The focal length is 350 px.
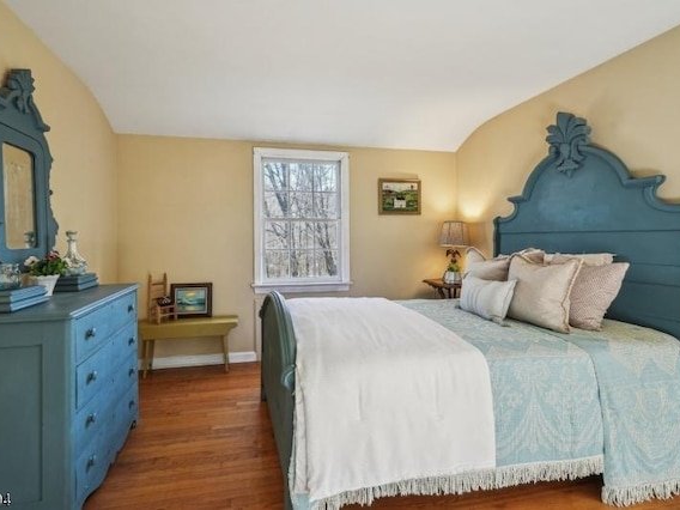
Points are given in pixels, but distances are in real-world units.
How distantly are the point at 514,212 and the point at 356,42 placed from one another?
1903mm

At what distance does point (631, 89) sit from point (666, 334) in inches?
58.3

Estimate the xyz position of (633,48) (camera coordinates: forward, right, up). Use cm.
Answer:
(222, 179, 126)

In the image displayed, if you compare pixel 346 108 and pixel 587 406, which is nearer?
pixel 587 406

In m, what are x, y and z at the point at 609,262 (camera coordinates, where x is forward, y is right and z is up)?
(2.22, 1.64, -0.05)

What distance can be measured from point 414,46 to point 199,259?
261cm

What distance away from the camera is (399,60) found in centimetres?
241

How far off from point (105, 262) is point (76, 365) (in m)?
1.84

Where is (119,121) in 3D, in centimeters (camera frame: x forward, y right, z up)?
(312, -198, 120)

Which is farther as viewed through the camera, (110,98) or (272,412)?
(110,98)

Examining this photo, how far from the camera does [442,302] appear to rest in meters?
2.82

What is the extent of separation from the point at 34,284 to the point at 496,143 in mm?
3657

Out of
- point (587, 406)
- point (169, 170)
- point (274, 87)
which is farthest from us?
point (169, 170)

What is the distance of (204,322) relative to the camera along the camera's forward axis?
3276mm

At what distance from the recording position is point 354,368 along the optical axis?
1432 millimetres

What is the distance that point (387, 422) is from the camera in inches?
56.0

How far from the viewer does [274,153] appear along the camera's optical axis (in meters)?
3.62

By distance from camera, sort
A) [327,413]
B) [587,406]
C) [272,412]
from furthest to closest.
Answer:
[272,412] > [587,406] > [327,413]

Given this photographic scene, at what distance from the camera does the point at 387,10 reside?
1.89 m

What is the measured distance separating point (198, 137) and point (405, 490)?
10.9 ft

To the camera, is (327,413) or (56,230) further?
(56,230)

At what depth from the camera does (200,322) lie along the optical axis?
3267 mm

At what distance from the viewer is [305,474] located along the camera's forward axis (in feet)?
4.44
